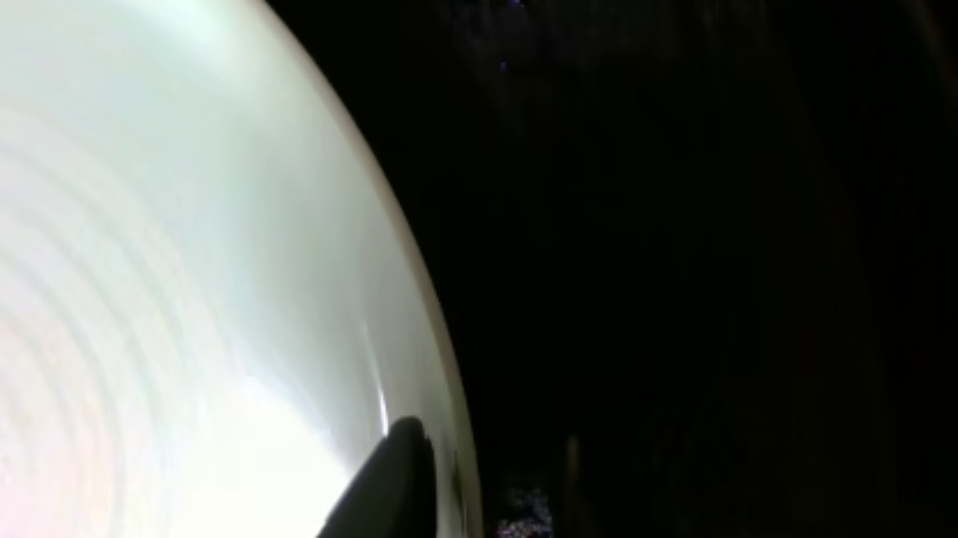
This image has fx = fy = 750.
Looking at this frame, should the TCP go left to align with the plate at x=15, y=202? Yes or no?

yes

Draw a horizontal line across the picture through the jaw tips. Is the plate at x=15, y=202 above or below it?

above

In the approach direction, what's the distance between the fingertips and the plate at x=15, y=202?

about 0.03 meters

